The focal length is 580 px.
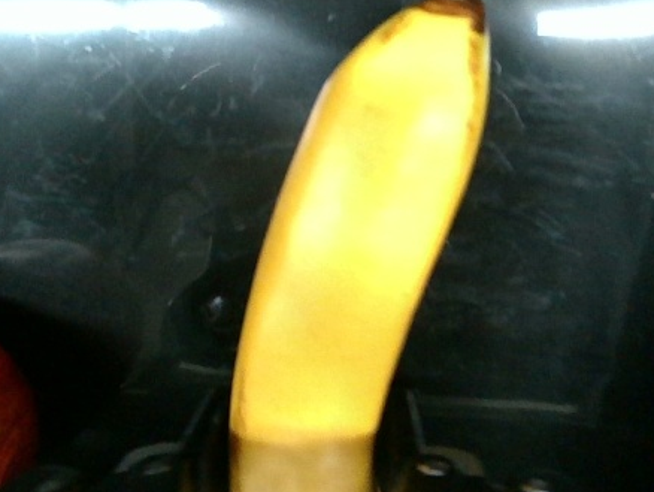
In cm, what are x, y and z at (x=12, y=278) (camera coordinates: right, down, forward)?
(-8.9, 0.9, 16.7)

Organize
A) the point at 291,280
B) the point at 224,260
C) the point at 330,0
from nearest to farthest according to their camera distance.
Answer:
the point at 291,280 < the point at 330,0 < the point at 224,260

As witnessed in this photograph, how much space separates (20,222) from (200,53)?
0.070 metres

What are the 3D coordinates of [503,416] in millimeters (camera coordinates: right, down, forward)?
(49, 47, 161)

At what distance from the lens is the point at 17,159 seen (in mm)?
156

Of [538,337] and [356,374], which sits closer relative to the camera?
[356,374]

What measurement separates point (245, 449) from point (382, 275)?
0.163ft

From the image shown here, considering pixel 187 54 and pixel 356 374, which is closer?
pixel 356 374

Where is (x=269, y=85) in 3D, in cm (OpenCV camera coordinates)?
(-1.4, -4.0, 14.3)

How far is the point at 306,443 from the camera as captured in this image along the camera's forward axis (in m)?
0.122

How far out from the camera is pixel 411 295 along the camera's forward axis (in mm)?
114

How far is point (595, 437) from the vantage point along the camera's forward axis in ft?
0.524

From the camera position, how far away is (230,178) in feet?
0.495

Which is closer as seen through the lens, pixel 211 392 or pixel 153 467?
pixel 153 467

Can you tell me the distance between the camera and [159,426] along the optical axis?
0.174 meters

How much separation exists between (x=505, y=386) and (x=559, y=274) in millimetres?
35

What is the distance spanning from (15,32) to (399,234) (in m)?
0.113

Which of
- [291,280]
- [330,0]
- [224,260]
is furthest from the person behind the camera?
[224,260]

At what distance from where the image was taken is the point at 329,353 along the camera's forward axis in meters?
0.116

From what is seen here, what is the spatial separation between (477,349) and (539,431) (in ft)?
0.101

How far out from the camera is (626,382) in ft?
0.506

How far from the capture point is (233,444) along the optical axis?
130mm
